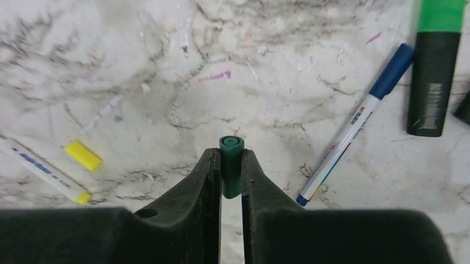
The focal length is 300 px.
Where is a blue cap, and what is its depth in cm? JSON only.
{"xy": [400, 62], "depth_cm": 20.9}
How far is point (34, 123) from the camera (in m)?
0.27
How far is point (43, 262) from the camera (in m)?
0.03
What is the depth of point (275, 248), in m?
0.03
